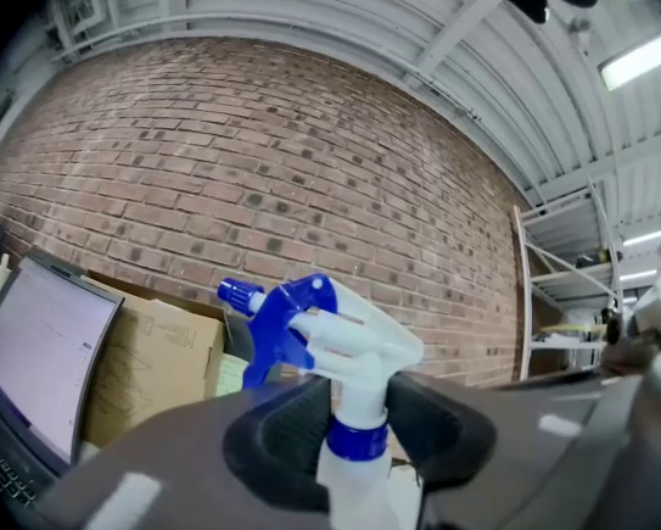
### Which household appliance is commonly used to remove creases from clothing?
An iron

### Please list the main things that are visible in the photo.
Spray bottle, gripper, laptop, cardboard box, brick wall, shelving, ceiling lights

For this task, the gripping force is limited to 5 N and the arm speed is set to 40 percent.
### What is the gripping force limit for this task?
5 N

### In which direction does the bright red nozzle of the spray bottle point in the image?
The nozzle is blue, not red; it points left.

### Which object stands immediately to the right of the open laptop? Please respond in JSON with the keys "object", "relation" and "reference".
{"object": "cardboard box", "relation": "next to", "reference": "laptop"}

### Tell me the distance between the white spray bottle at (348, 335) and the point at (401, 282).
0.533 m

